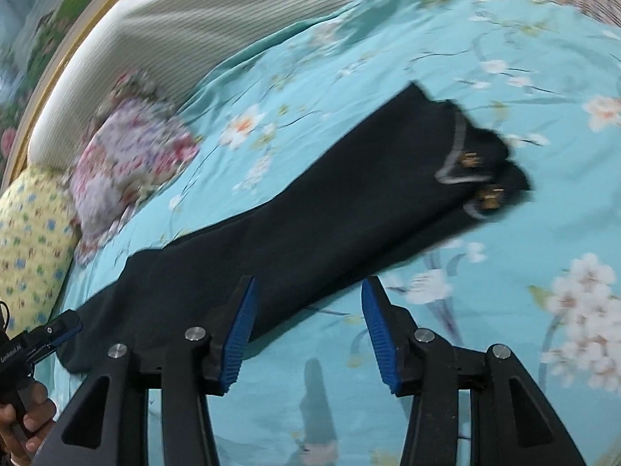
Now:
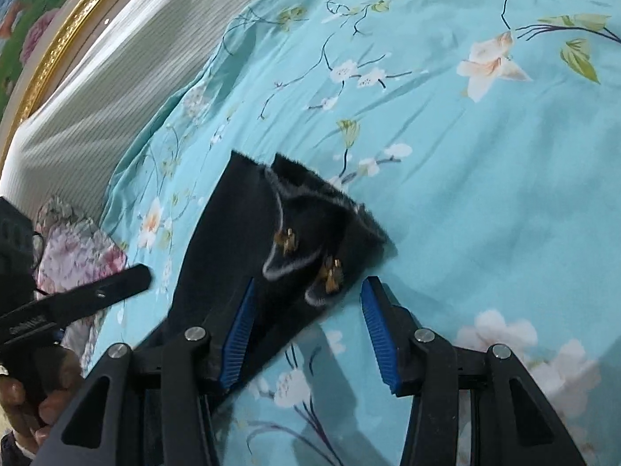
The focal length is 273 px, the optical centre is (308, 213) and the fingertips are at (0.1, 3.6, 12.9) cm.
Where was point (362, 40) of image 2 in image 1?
[513, 50]
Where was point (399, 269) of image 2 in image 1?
[535, 210]
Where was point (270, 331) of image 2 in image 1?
[420, 233]
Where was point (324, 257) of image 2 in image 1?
[487, 184]
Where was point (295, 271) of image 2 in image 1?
[469, 183]
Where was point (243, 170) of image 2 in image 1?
[417, 100]
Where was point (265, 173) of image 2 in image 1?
[451, 106]
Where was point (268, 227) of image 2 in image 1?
[441, 148]
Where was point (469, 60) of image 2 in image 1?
[591, 103]
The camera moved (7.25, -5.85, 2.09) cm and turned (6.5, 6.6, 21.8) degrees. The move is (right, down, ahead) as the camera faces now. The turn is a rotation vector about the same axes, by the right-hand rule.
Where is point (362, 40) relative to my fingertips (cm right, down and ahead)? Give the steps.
Match in image 1: (513, 50)
Lens distortion: too large to triangulate
Estimated depth ~ 22.3 cm
Right of the camera ~ 5.2 cm
Down from the camera ~ -16.8 cm
Offset = (right, down, depth) - fingertips = (5.2, -16.8, 22.3) - (0.1, 3.6, 12.9) = (5.1, -20.4, 9.4) cm
Is that point where the fingertips would close? no
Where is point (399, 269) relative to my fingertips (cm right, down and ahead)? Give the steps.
Match in image 1: (535, 210)
Lens distortion: too large to triangulate
Estimated depth ~ 11.3 cm
Right of the camera ~ 4.0 cm
Down from the camera ~ 2.5 cm
Offset = (right, down, depth) - fingertips = (4.0, 2.5, 11.3) - (0.1, 3.6, 12.9) = (3.9, -1.1, -1.6) cm
Is that point where the fingertips would close? maybe
